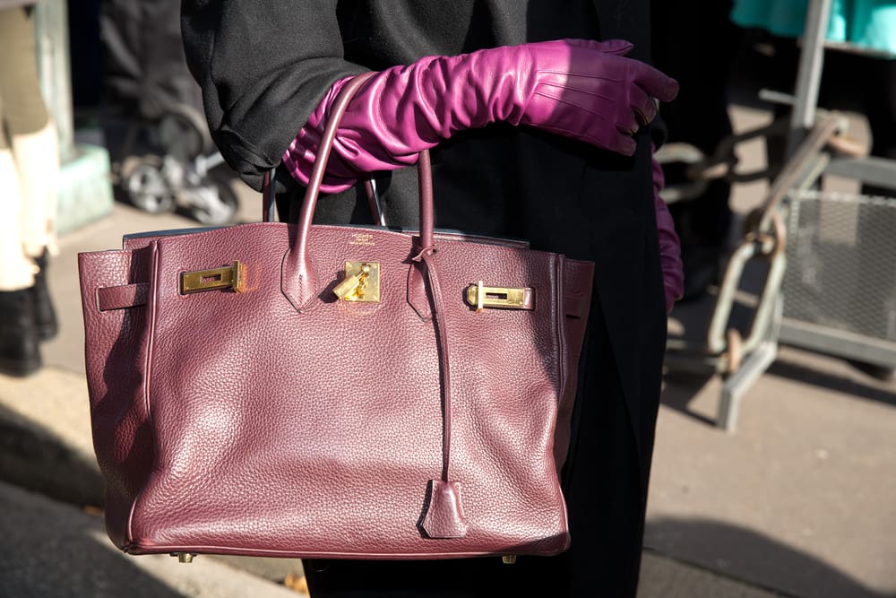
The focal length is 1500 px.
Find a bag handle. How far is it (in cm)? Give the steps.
Location: (299, 233)
Opposite edges: (290, 301), (374, 72)
Size in the image = sqrt((374 - 290)^2 + (301 - 72)^2) = 244 px
Physical size: about 19.4 cm
Distance = focal length * physical size / size in the image = 1500 * 19.4 / 244 = 119.3 cm
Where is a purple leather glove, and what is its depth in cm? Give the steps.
Location: (485, 99)
Opposite edges: (297, 136), (673, 80)
Size in the image = sqrt((673 - 297)^2 + (136 - 80)^2) = 380 px
Physical size: about 31.1 cm
Distance = focal length * physical size / size in the image = 1500 * 31.1 / 380 = 122.8 cm
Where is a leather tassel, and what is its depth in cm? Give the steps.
Location: (444, 511)
Opposite edges: (443, 481), (445, 538)
Size in the image = sqrt((445 - 443)^2 + (538 - 481)^2) = 57 px
Physical size: about 4.4 cm
Distance = focal length * physical size / size in the image = 1500 * 4.4 / 57 = 115.8 cm
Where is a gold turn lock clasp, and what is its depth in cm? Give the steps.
Location: (213, 279)
Opposite edges: (180, 283), (243, 275)
Size in the image = sqrt((243 - 180)^2 + (283 - 275)^2) = 64 px
Physical size: about 5.0 cm
Distance = focal length * physical size / size in the image = 1500 * 5.0 / 64 = 117.2 cm
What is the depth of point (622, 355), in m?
1.309
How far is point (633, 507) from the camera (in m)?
1.358
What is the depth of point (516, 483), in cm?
120.3
